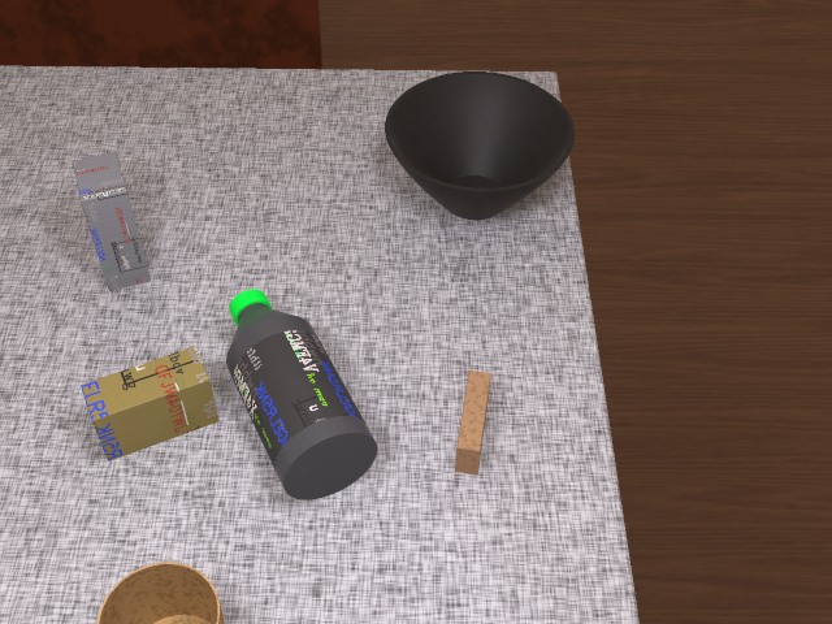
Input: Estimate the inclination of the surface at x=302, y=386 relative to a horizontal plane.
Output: 1 deg
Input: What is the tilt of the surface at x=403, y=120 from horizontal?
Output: 63 deg
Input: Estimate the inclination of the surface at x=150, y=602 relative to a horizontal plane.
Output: 86 deg
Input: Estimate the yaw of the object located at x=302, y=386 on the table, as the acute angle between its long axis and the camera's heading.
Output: 27 deg
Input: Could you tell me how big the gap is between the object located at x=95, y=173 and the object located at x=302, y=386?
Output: 0.10 m
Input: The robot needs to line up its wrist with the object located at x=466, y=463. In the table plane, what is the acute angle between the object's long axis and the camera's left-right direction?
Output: 81 deg
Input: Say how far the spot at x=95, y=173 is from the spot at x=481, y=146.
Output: 0.34 m
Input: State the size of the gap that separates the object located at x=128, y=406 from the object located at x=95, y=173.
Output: 0.12 m
